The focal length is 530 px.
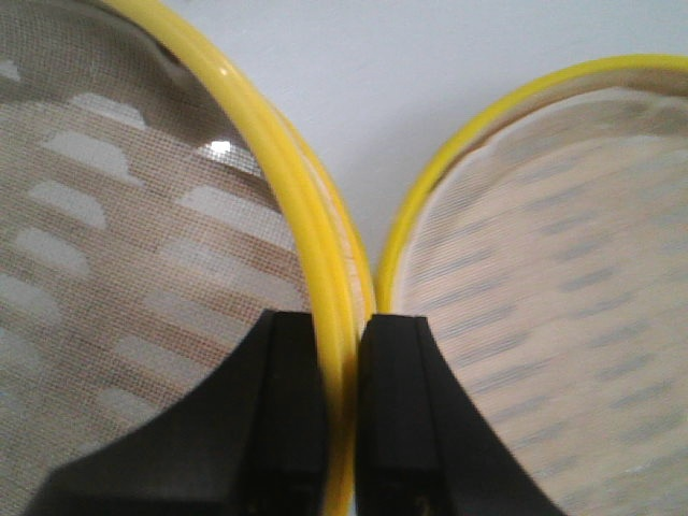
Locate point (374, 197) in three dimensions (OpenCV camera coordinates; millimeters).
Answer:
(16, -20, 288)

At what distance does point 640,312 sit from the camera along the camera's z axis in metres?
0.243

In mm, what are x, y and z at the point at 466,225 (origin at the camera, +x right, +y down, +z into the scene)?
(58, -4, 252)

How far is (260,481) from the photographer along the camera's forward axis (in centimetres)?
7.2

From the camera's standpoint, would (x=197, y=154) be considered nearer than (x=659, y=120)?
Yes

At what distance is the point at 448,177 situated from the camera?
24.2 cm

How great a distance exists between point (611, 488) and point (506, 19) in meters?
0.249

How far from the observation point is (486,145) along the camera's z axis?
9.68 inches

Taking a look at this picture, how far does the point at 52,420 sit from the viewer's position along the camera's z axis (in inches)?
6.17

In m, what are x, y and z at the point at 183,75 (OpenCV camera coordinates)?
(-0.041, -0.040, 0.134)

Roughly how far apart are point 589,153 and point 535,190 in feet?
0.107

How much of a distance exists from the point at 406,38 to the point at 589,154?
124mm

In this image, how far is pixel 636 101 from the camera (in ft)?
0.818

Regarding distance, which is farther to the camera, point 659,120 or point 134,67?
point 659,120

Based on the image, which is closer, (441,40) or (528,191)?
(528,191)

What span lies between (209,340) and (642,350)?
0.646ft

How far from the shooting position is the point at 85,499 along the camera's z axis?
6.0 cm

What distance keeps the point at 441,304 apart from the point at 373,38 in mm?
165

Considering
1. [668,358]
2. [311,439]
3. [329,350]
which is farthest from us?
[668,358]

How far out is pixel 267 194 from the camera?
14.1 cm

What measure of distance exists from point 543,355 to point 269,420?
0.621 feet

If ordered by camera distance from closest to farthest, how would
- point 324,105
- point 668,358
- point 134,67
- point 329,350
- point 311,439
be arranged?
point 311,439 → point 329,350 → point 134,67 → point 668,358 → point 324,105

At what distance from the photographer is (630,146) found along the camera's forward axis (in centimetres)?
25.8
